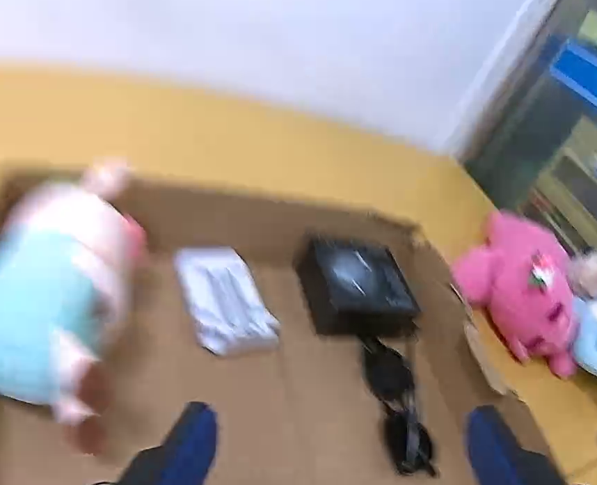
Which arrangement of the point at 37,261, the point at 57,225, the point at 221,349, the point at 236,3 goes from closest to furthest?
the point at 37,261 < the point at 57,225 < the point at 221,349 < the point at 236,3

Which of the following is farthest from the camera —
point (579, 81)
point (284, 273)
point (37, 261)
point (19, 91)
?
point (579, 81)

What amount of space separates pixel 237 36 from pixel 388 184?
0.393 metres

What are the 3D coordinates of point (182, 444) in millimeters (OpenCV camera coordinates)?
(-28, 46, 90)

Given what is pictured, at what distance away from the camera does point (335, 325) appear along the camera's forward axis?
38.2cm

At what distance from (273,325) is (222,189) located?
130 millimetres

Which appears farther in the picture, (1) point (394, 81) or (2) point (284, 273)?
(1) point (394, 81)

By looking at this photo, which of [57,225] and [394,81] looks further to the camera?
[394,81]

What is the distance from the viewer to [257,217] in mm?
412

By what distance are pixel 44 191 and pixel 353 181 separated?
0.503m

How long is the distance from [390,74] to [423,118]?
0.154 meters

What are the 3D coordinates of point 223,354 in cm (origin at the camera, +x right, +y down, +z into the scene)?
(-6.3, 9.0, 33.8)

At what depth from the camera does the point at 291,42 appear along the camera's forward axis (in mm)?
759

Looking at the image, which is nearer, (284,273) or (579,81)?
(284,273)

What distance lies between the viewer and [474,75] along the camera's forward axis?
884 mm

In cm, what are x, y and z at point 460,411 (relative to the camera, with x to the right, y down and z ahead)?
(15.1, 15.8, 36.0)

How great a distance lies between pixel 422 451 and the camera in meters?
0.316

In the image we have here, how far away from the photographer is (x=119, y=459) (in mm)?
237

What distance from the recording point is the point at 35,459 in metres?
0.211

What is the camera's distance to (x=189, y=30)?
27.30 inches

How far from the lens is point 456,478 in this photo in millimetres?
316

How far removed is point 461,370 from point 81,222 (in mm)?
347
